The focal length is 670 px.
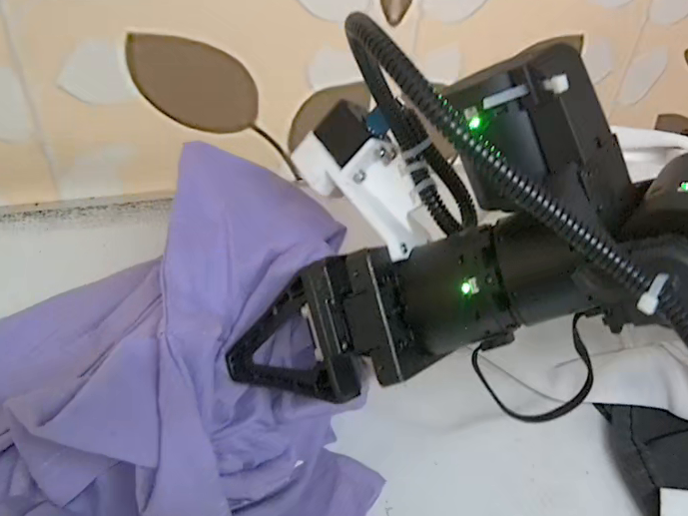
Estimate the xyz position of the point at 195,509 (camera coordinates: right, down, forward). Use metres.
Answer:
(-0.063, 0.106, 0.332)

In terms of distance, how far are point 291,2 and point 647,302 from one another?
41.1 cm

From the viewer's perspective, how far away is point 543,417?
440mm

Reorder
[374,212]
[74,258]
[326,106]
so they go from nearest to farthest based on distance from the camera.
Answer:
[374,212], [74,258], [326,106]

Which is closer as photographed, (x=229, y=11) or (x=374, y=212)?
(x=374, y=212)

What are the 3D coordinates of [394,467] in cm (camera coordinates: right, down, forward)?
(3.4, 11.7, 41.3)

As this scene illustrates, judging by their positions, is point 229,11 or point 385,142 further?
point 229,11

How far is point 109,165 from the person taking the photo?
0.594m

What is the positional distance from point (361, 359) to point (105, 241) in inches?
11.88

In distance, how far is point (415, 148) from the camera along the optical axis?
29.2 cm

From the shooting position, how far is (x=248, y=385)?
34.9 cm

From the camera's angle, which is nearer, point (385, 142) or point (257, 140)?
point (385, 142)

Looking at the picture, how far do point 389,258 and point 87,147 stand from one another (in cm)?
35.9

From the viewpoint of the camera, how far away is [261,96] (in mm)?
591

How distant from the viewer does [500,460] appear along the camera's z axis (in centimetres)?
41.7

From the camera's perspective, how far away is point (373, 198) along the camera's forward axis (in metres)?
0.310

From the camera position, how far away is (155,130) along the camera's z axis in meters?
0.585

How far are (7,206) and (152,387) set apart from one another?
31.8 cm

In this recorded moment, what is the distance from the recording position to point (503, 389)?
1.503 feet

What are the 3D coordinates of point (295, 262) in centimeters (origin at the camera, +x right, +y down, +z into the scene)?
(-2.2, 0.2, 36.0)

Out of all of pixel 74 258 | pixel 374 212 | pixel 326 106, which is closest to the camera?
pixel 374 212

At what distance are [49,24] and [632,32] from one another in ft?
1.724

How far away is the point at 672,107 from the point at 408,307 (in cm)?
59.4
